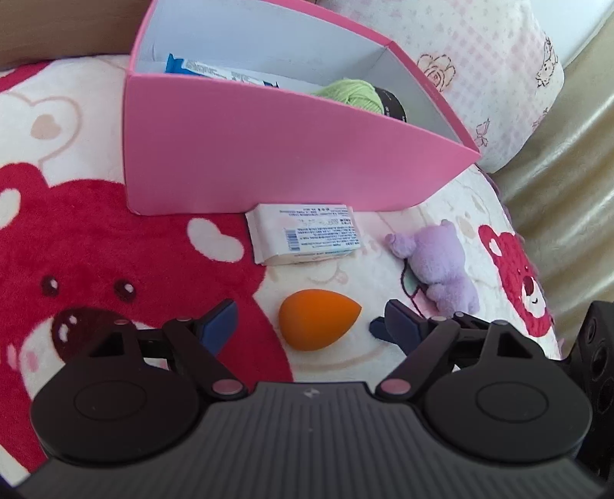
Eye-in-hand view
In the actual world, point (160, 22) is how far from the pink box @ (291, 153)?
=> 0.220 m.
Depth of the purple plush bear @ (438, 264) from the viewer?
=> 0.245 m.
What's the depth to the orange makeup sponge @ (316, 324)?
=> 0.164 m.
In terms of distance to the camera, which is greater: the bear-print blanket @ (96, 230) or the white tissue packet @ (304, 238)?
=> The white tissue packet.
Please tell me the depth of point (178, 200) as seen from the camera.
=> 0.170 m.
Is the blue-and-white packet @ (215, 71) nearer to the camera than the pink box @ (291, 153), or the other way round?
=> The pink box.
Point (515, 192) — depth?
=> 0.730 m.
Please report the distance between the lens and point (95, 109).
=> 0.177 m.
